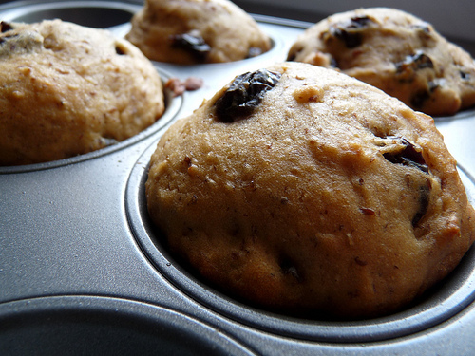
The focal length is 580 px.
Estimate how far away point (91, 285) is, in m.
0.103
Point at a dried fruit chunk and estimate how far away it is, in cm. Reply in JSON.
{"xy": [244, 94], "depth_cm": 11.5}
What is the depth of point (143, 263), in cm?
10.7
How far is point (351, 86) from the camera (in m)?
0.117
